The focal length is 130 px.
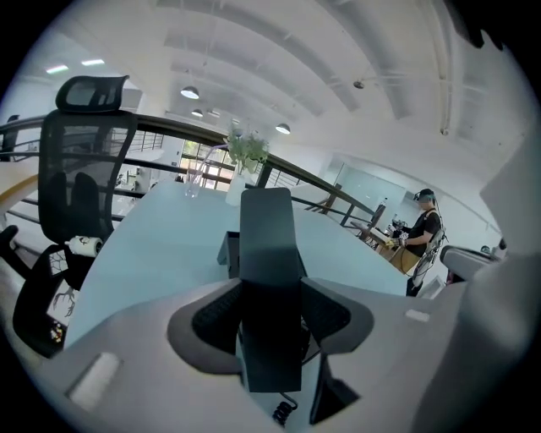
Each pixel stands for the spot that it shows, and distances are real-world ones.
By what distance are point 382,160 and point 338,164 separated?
7.186 ft

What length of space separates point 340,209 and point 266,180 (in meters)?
3.934

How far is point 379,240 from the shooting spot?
1.261 metres

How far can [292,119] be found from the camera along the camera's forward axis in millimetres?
4554

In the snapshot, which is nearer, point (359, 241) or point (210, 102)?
point (359, 241)

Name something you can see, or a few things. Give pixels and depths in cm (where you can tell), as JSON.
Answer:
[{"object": "handset", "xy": [267, 240], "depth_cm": 9.9}, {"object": "glass", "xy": [193, 179]}, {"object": "person", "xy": [423, 237]}, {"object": "coiled cord", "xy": [281, 412]}]

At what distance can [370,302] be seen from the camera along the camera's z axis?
0.043 m

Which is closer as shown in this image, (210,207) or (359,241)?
(210,207)

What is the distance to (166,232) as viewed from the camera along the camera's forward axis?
0.784ft

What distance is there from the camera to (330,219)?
101.9cm

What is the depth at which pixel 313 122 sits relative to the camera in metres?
4.083

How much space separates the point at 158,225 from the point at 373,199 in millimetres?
5033

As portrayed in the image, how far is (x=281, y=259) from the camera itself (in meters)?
0.095

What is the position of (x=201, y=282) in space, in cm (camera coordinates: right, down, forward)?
(-10.9, 11.0, 18.0)

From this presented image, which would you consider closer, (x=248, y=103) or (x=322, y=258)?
(x=322, y=258)

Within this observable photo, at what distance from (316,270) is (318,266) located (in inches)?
0.84

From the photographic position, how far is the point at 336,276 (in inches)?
13.03

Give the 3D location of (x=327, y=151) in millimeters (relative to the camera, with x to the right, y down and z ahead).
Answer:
(1901, -2065, 3672)
